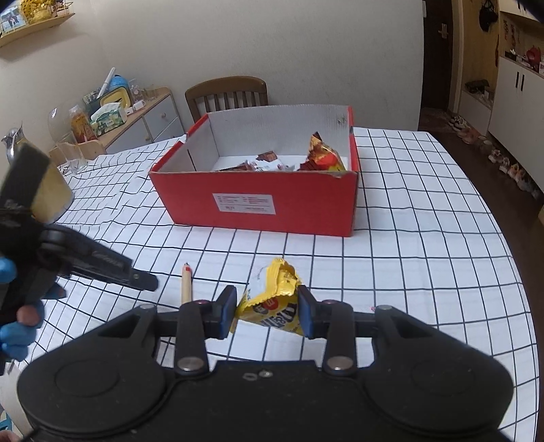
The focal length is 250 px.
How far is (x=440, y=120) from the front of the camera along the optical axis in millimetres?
2010

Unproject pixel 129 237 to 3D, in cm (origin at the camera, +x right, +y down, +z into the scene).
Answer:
(-24.1, 0.8, 39.5)

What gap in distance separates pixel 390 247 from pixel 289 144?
272 millimetres

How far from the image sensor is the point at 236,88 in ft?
3.34

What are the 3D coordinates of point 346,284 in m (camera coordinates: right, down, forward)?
(0.091, 0.060, 0.277)

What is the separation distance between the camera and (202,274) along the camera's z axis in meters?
0.32

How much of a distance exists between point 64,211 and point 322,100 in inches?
44.87

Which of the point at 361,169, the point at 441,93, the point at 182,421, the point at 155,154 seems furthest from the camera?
the point at 441,93

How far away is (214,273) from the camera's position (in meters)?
0.32

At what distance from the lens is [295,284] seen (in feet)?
0.41

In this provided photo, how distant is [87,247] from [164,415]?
0.15m

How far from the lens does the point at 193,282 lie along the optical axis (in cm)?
31.3

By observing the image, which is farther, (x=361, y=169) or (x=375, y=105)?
(x=375, y=105)

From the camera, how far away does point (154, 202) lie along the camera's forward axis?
453 mm

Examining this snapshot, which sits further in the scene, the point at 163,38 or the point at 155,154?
the point at 163,38

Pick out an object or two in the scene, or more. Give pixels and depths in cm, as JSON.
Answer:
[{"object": "wooden chair", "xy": [226, 95], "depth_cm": 108.6}, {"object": "yellow candy bag", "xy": [272, 299], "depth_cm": 12.0}, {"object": "gold jug", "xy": [51, 190], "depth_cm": 47.2}, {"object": "orange-red packet", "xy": [323, 155], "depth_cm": 32.3}, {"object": "red box", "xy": [258, 201], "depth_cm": 30.6}]

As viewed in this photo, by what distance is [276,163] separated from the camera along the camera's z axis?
41.5cm

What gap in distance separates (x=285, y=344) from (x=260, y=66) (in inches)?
45.25
